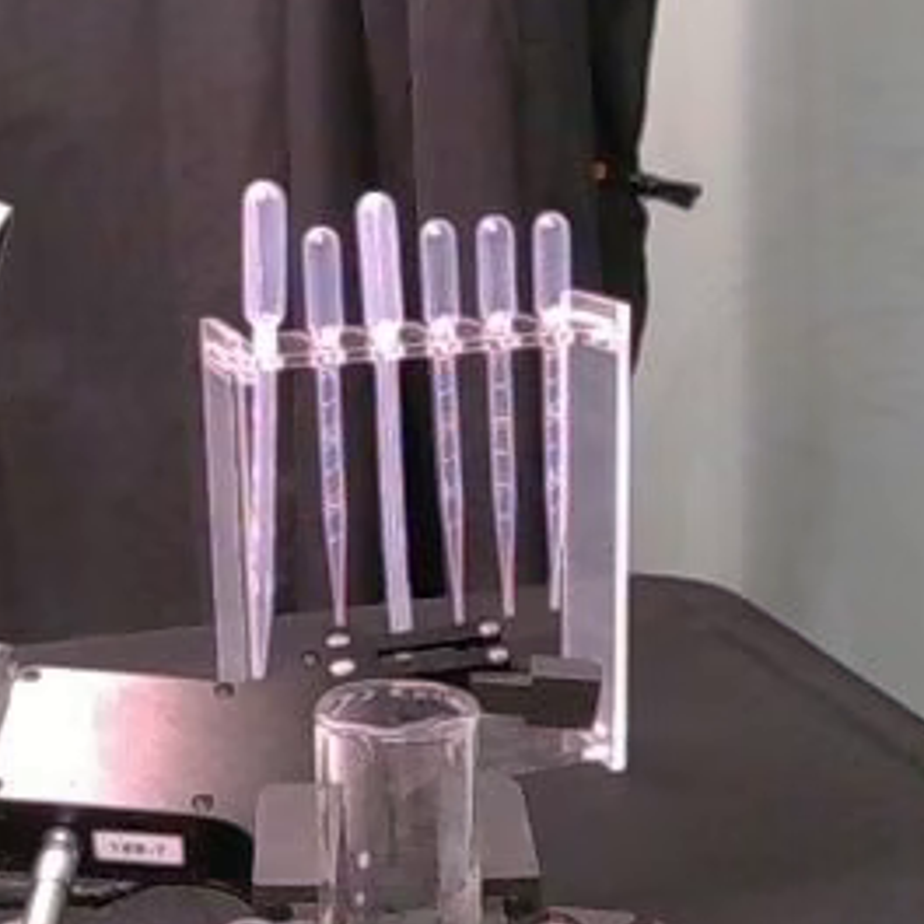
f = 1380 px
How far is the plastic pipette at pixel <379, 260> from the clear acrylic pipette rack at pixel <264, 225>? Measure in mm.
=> roughly 49 millimetres
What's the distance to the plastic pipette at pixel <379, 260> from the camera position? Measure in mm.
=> roughly 511 millimetres
